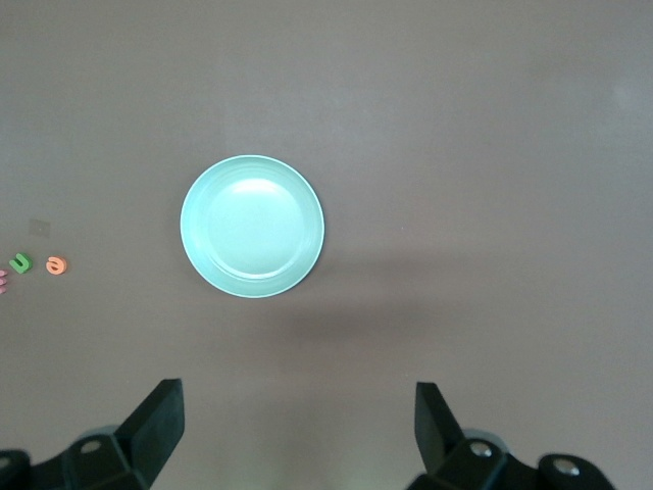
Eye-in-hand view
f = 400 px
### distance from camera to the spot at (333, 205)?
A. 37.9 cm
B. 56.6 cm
B

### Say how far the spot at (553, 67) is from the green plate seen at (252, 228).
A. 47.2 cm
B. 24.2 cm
A

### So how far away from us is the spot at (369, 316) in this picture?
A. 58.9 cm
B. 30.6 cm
A

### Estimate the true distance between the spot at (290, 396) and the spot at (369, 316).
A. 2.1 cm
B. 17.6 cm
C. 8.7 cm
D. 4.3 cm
B

